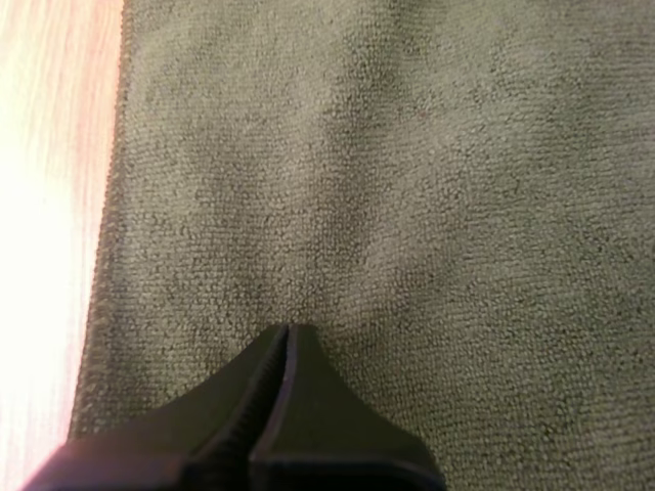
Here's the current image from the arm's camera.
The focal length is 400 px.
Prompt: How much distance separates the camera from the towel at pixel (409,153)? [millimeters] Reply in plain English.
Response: Along the camera's viewing axis, the towel at pixel (409,153) is 139 millimeters out.

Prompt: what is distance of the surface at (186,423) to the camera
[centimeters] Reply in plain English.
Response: The surface at (186,423) is at a depth of 6.5 centimeters.

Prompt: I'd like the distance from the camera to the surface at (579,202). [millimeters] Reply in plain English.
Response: Measured from the camera, the surface at (579,202) is 129 millimeters away.

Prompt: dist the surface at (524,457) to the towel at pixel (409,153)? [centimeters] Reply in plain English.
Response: Measured in 3D, the distance from the surface at (524,457) to the towel at pixel (409,153) is 10.3 centimeters.

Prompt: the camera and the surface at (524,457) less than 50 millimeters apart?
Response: No

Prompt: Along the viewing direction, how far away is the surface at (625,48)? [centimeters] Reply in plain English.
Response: The camera sees the surface at (625,48) at a depth of 12.9 centimeters.

